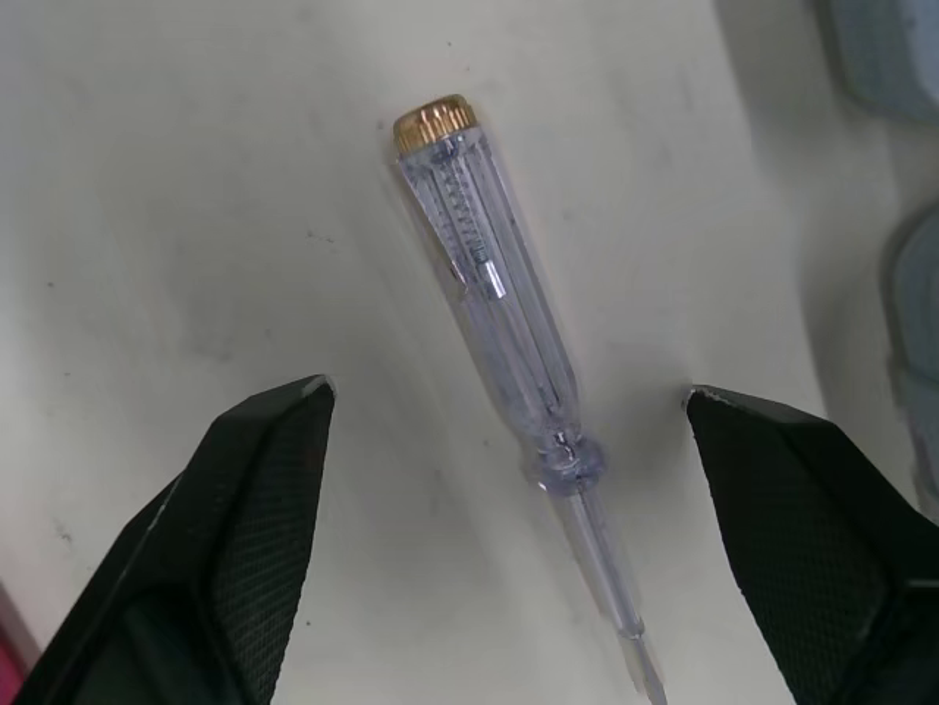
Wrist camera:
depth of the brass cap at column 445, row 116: 3 in
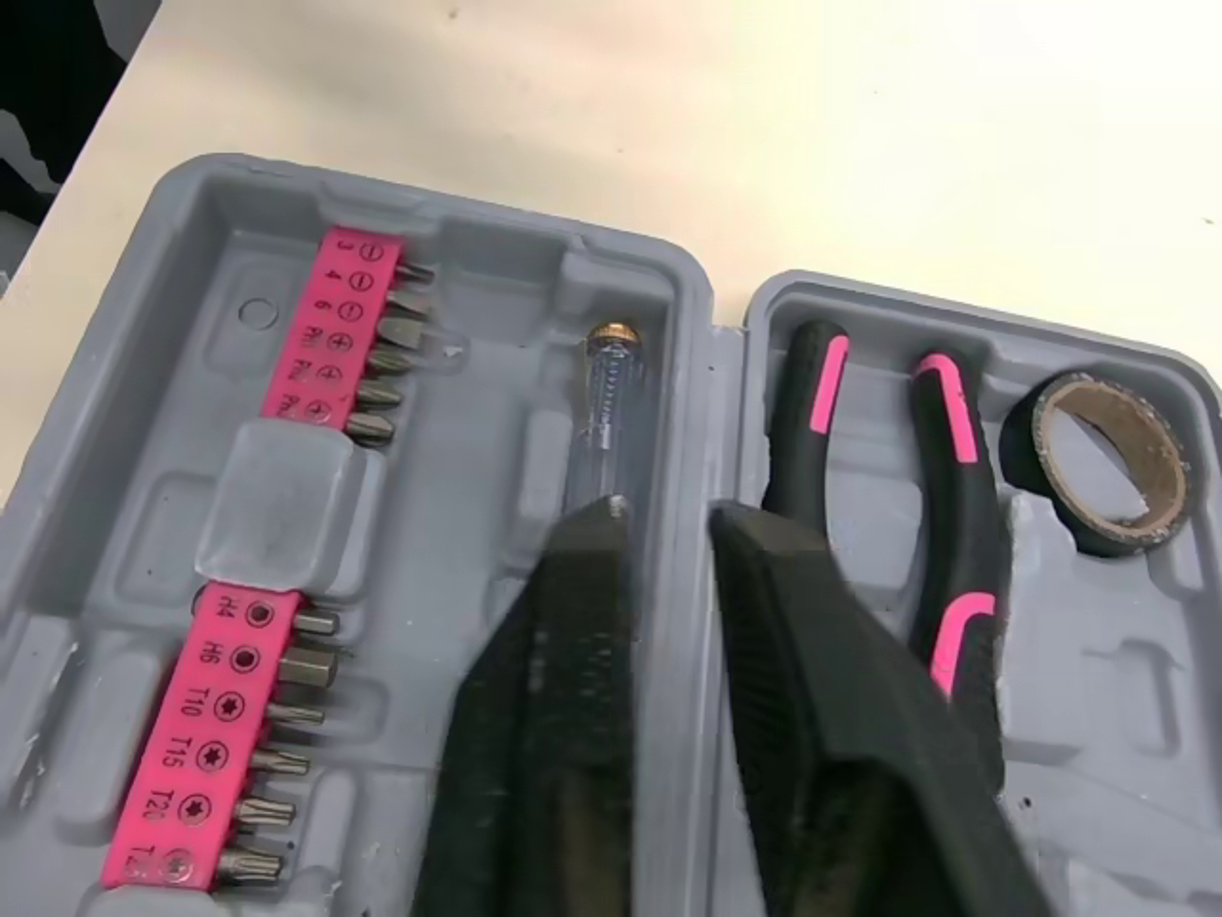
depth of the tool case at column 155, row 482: 6 in
